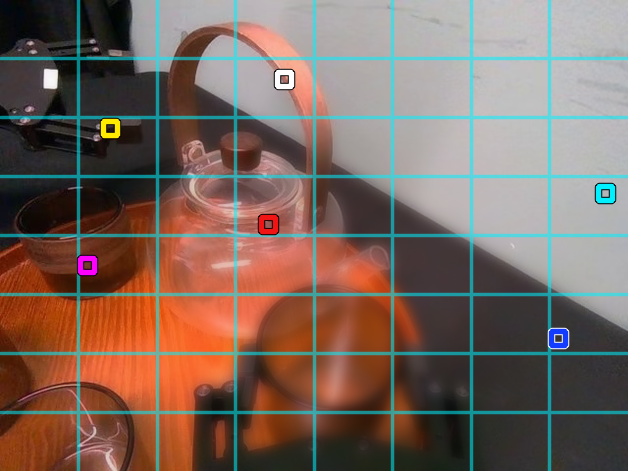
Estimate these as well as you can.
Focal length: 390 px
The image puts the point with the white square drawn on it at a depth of nineteen centimetres.
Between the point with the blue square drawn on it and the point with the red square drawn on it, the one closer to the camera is the point with the red square drawn on it.
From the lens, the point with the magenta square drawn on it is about twenty-seven centimetres away.
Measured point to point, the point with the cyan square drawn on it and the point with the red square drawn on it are twenty-five centimetres apart.
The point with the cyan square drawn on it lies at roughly twenty-nine centimetres from the camera.
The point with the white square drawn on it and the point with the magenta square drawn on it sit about nineteen centimetres from each other.
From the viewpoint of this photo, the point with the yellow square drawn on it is twenty-seven centimetres away.
